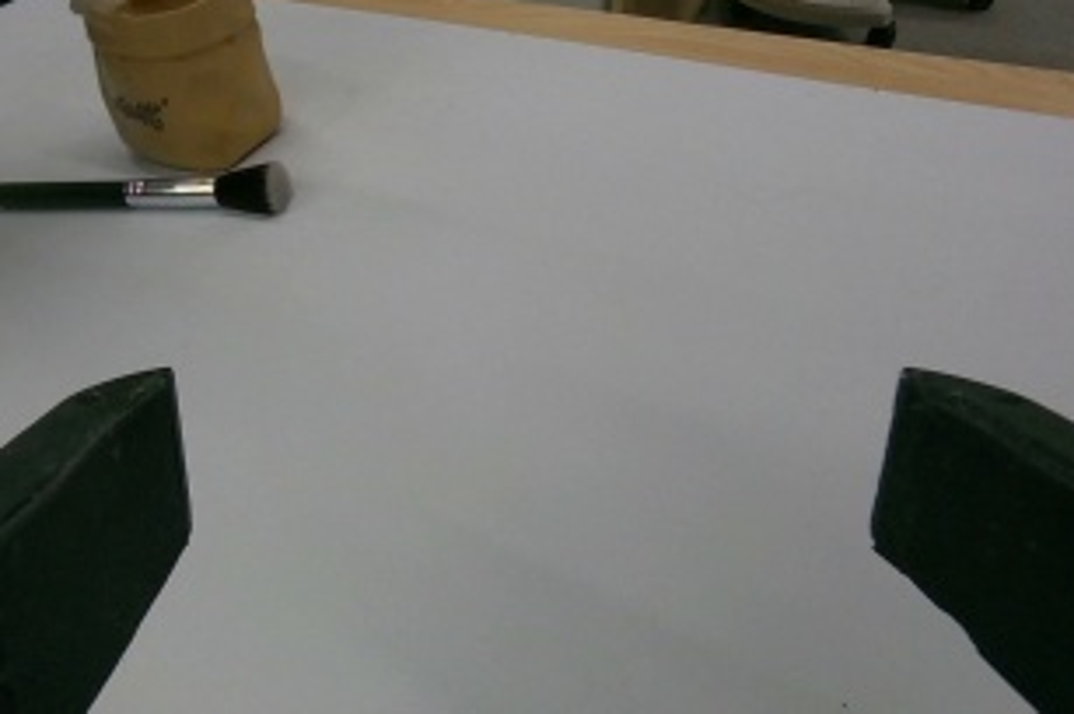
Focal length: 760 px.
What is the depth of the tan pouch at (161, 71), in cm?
34.5
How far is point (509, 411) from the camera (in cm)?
24.3
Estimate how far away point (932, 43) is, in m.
1.672
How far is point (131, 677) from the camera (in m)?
0.191
